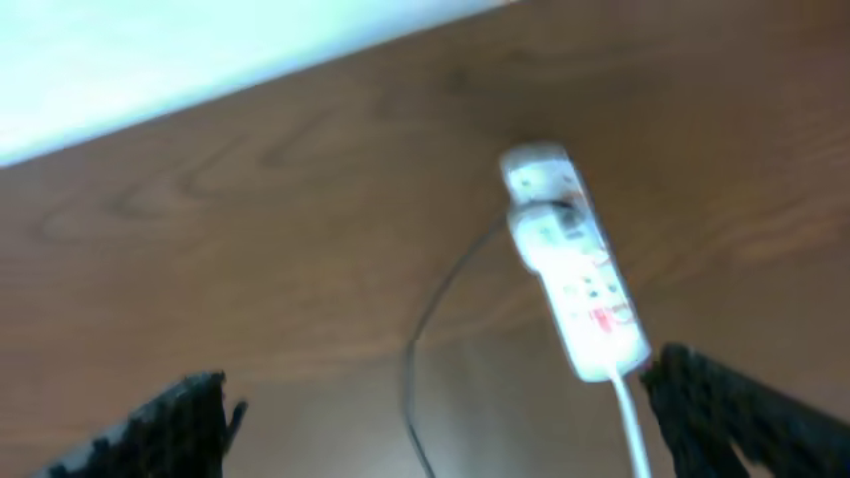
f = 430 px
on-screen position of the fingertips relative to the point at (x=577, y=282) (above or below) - Below.
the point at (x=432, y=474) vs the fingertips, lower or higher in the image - Lower.
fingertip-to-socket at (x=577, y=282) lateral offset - Right: 0.139m.
